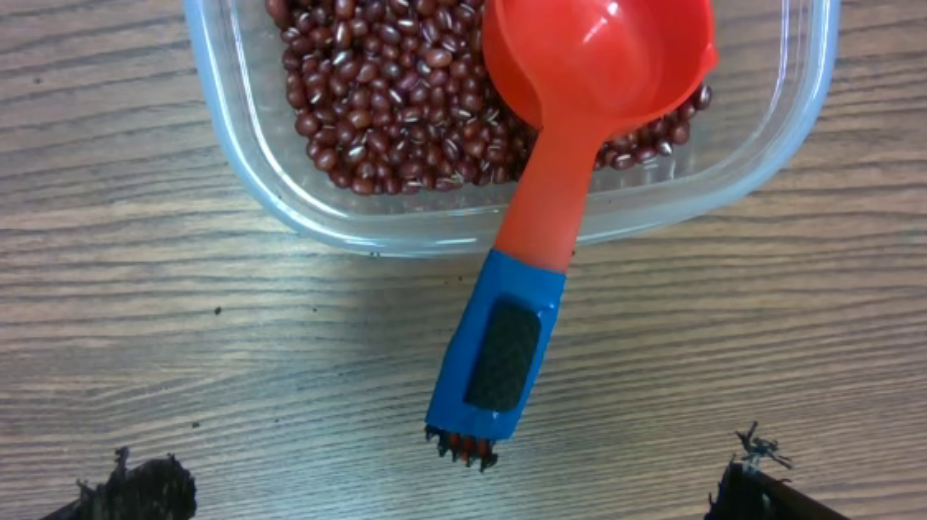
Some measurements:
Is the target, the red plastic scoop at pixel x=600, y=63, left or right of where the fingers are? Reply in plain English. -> To line up with the red plastic scoop at pixel x=600, y=63, the gripper must shift right.
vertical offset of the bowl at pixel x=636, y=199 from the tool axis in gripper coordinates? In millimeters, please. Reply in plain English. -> The up/down move of the end effector in its own frame that lines it up with the bowl at pixel x=636, y=199 is 34 mm up.
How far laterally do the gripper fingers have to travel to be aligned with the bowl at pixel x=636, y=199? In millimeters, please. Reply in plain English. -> In the left-right direction, the bowl at pixel x=636, y=199 is displaced from the claw by 48 mm right.
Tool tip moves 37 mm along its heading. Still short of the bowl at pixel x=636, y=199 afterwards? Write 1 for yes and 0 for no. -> 1
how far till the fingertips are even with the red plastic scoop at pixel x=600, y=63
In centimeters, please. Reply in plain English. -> The fingertips would draw level with the red plastic scoop at pixel x=600, y=63 after a forward move of 8.2 cm.
